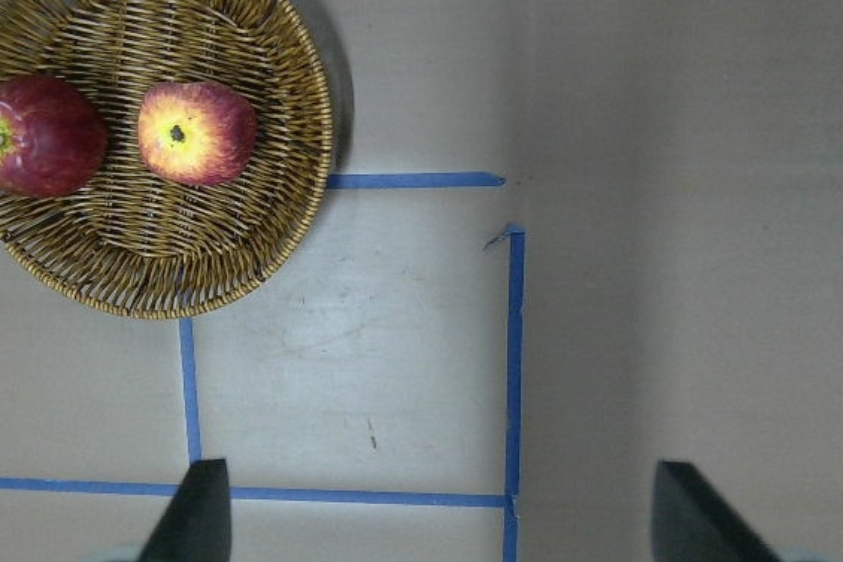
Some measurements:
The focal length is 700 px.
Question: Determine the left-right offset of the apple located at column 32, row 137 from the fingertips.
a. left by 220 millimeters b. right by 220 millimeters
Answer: a. left by 220 millimeters

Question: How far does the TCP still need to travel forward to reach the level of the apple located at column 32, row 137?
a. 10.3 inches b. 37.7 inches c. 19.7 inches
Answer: a. 10.3 inches

